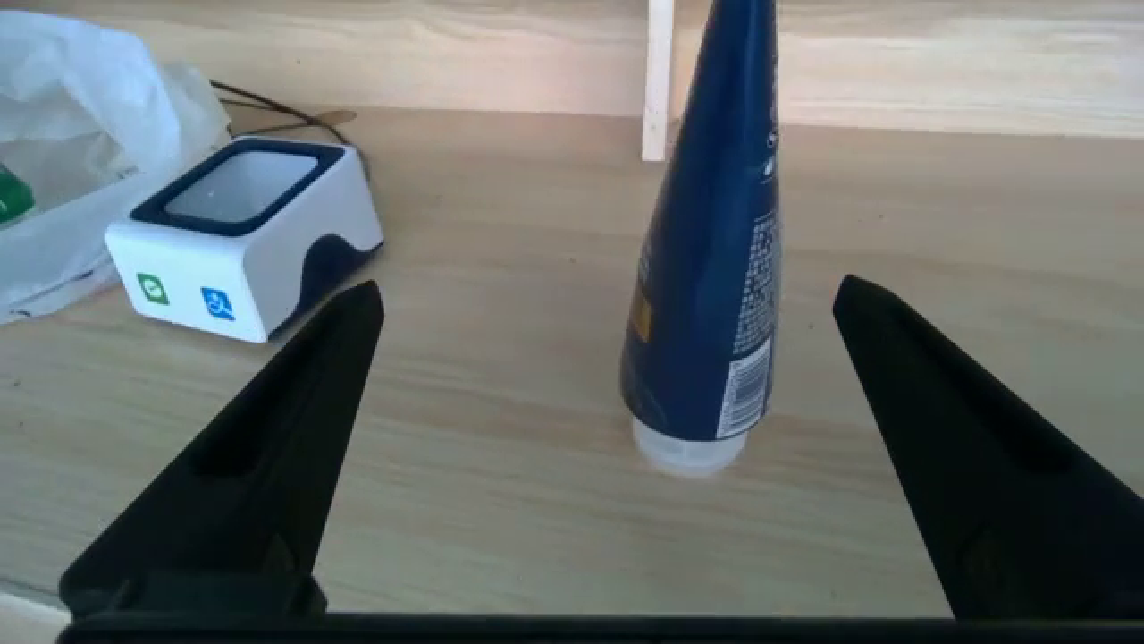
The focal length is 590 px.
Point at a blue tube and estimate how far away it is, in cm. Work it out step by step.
Pixel: (710, 269)
Edge pixels: (649, 231), (781, 243)
Size in the image = √((781 - 649)² + (243 - 231)²) = 133 px
True size ≈ 3.6 cm
Depth = focal length × true size / size in the image = 590 × 3.6 / 133 = 16.0 cm
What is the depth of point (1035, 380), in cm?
27.0
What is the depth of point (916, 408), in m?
0.096
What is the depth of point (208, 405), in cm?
28.0
